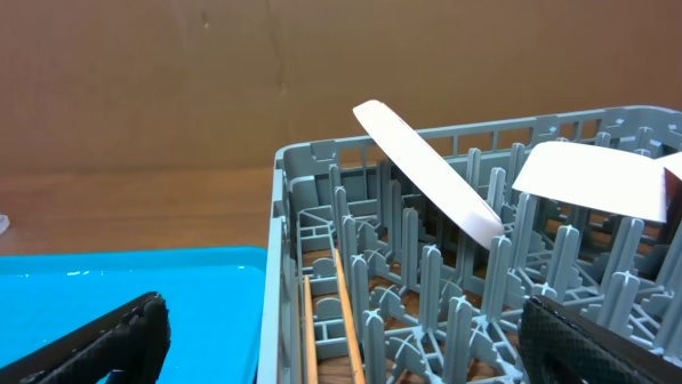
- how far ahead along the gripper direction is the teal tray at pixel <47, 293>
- approx. 8.8 in
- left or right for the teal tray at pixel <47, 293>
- left
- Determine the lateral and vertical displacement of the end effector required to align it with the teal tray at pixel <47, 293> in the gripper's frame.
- 12.1 in left; 7.7 in down
